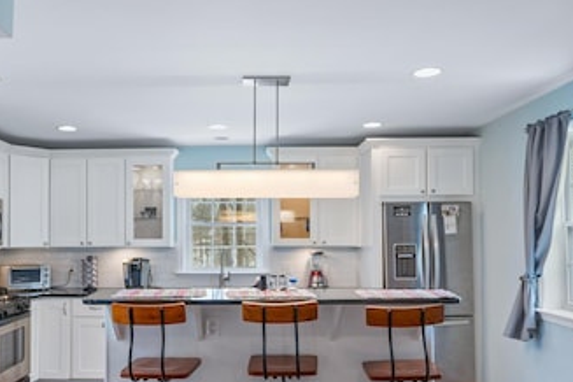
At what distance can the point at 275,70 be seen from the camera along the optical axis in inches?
136

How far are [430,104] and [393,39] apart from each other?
146 centimetres

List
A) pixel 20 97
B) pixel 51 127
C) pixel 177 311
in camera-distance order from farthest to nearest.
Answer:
pixel 51 127, pixel 20 97, pixel 177 311

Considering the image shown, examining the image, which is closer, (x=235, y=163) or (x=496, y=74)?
(x=496, y=74)

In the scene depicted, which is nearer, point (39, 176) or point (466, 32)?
point (466, 32)

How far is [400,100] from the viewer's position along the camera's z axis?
4.25 metres

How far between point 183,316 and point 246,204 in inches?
116

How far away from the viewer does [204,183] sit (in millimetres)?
3495

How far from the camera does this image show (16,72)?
130 inches

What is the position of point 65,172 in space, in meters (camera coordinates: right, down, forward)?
(-2.21, -0.18, 5.39)

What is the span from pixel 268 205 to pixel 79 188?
1.89 metres

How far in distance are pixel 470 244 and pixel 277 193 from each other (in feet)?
7.36

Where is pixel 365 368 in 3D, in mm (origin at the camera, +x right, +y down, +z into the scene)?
(423, 977, 3014)

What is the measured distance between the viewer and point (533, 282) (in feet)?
13.3

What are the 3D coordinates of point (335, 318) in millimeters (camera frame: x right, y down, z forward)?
(278, 748, 3230)

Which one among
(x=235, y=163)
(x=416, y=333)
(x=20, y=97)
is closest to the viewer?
(x=416, y=333)

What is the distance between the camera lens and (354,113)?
456cm

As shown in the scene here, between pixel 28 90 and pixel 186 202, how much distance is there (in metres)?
2.21

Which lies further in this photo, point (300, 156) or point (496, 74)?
point (300, 156)

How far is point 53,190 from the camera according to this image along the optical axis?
537cm

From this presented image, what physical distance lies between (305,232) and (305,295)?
2.22 meters

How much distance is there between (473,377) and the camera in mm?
4949

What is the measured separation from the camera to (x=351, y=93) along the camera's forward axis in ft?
13.1
